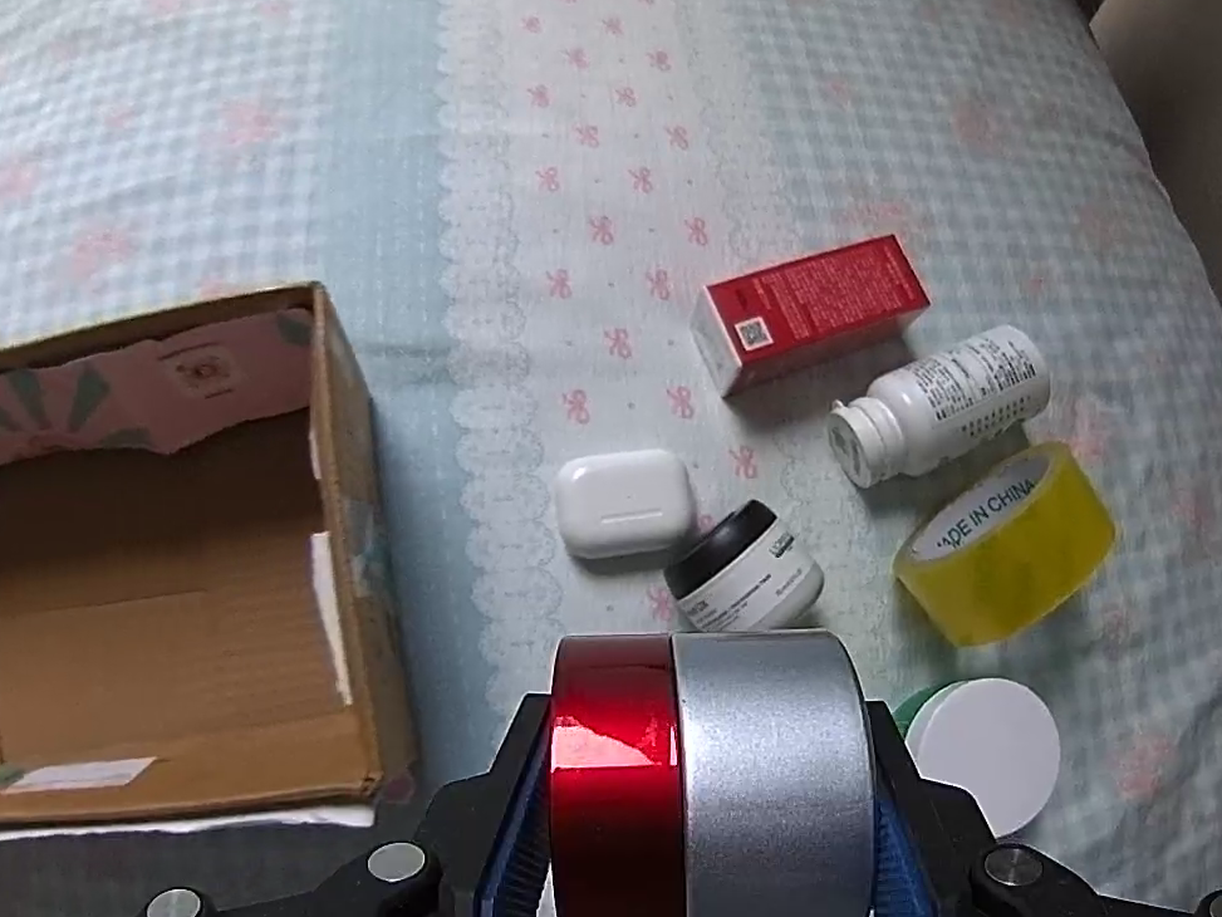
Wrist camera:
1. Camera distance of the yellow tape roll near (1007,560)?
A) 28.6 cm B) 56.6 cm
A)
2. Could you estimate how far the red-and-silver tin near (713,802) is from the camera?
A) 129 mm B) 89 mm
B)
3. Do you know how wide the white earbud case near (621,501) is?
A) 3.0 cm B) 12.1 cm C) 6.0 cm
C)
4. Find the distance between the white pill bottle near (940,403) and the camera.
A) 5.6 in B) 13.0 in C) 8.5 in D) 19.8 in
B)
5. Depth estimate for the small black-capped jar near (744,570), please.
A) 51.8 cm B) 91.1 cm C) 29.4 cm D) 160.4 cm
C)
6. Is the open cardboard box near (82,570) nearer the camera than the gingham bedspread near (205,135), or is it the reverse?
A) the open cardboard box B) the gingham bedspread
A)
